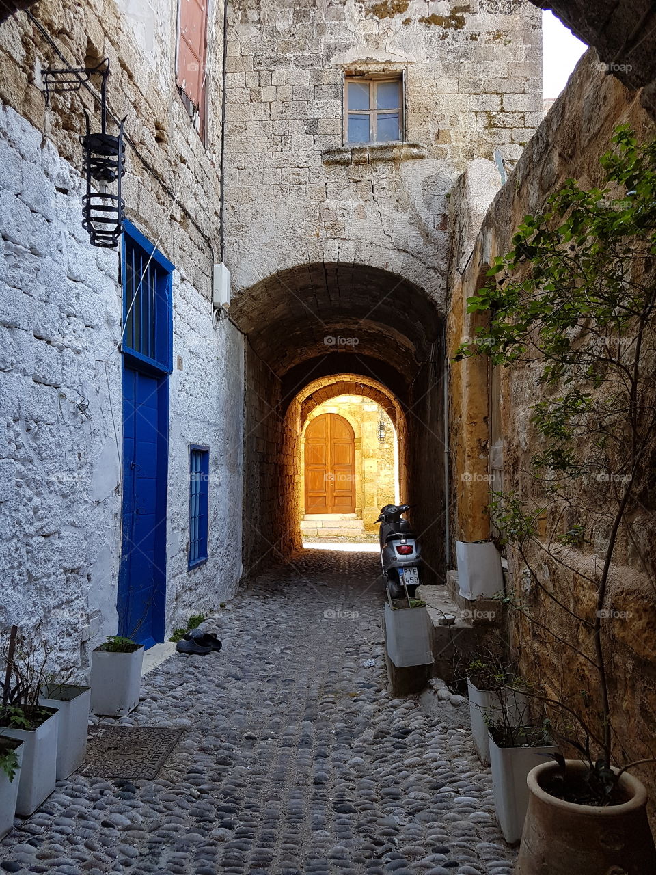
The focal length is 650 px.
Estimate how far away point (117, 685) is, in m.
3.61
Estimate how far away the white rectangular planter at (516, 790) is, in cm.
235.2
